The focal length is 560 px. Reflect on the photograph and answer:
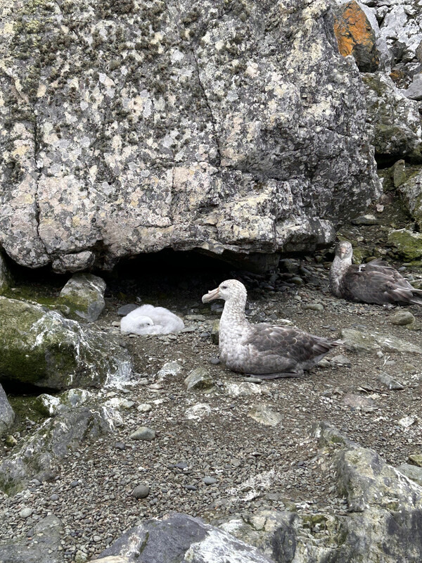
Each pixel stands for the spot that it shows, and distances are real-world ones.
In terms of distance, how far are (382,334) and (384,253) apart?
129 inches

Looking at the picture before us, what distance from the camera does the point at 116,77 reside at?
6383mm

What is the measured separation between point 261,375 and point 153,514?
2.20m

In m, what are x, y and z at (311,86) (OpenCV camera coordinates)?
(1.22, -2.35, 6.78)

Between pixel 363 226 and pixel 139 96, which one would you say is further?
pixel 363 226

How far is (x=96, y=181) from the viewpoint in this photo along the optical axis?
21.0ft

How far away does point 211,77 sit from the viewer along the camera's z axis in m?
6.50

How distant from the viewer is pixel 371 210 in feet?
34.4

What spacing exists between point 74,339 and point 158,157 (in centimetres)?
250

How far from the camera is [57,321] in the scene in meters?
5.04

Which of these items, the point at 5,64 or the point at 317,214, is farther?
the point at 317,214

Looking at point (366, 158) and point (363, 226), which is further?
point (363, 226)

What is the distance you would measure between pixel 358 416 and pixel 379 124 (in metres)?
7.94

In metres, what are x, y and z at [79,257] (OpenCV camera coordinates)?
(-1.51, -0.28, 6.43)

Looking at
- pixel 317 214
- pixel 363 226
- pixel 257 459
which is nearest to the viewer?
pixel 257 459

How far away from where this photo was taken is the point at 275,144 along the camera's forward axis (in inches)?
261

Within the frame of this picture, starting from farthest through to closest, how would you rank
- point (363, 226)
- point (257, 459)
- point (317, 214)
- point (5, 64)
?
point (363, 226)
point (317, 214)
point (5, 64)
point (257, 459)

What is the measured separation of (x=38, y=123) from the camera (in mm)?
6301

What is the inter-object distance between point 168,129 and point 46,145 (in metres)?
1.39

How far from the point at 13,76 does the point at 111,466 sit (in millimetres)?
4523

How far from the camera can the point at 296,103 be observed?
661 centimetres

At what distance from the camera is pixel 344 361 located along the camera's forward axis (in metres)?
5.73

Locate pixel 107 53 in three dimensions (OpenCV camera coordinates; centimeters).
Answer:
(-117, -258, 635)
